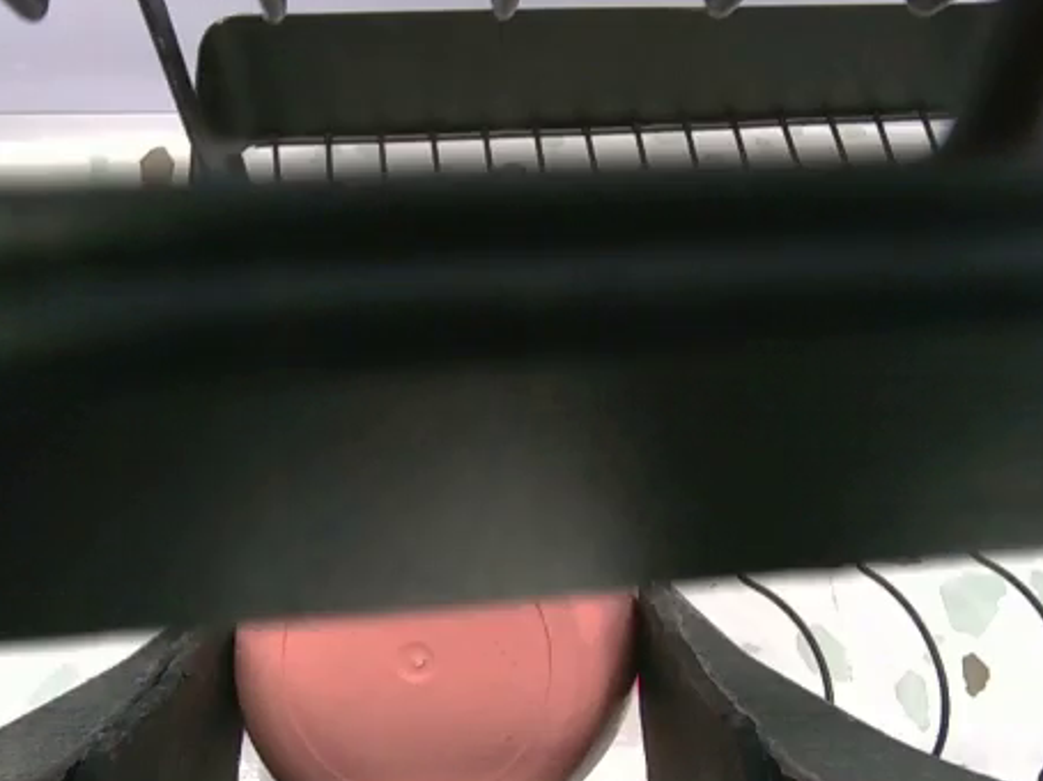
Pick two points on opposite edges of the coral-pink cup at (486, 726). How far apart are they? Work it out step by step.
Physical size ≈ 5.2 cm
Opposite edges: (254, 746), (623, 715)
Size in pixels = √((623 − 254)² + (746 − 715)²) = 370 px
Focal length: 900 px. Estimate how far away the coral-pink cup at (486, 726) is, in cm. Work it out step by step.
Depth = focal length × physical size ÷ size in pixels = 900 × 5.2 ÷ 370 = 12.6 cm
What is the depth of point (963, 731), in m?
0.257
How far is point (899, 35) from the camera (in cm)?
29.5
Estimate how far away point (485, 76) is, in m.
0.291
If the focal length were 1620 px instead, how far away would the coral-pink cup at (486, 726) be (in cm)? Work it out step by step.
Depth = focal length × physical size ÷ size in pixels = 1620 × 5.2 ÷ 370 = 22.8 cm
